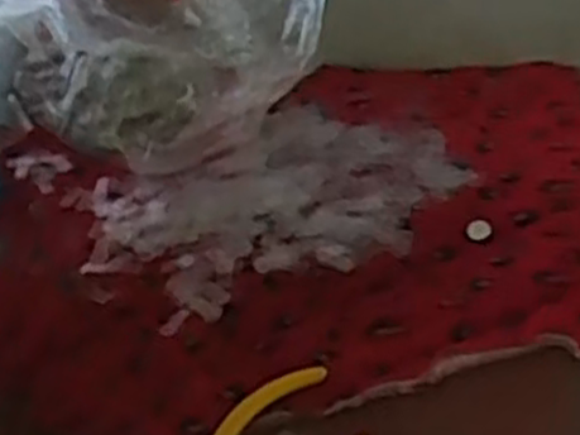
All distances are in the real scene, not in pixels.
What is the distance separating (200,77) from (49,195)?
0.354 feet

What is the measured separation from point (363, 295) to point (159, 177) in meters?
0.147

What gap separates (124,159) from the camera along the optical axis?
54.9 cm

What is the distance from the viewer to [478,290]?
449mm

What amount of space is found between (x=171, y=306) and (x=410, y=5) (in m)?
0.232

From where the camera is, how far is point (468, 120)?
1.809ft

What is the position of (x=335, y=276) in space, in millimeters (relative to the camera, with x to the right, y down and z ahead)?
(22, 29, 477)

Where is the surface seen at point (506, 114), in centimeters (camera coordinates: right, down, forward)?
(12.3, -5.9, 55.4)

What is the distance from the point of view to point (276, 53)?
53.7 centimetres

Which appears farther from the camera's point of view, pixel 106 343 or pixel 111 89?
pixel 111 89

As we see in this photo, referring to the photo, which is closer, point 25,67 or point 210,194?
point 210,194

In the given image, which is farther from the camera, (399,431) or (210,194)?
(210,194)

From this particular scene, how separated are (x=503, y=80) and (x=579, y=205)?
0.124 m

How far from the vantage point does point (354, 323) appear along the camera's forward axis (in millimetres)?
449

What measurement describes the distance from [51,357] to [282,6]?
0.221 meters

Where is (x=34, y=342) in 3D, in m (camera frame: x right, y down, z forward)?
(-0.121, 0.059, 0.461)

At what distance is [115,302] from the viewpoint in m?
0.474

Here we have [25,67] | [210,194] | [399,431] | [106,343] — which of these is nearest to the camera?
[399,431]

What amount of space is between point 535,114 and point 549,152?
0.036m

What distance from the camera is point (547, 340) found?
430 millimetres

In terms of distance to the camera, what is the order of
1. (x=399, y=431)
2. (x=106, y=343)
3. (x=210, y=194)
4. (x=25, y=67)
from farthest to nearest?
(x=25, y=67), (x=210, y=194), (x=106, y=343), (x=399, y=431)

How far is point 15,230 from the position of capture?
0.529m

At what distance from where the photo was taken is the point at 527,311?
43.8 centimetres
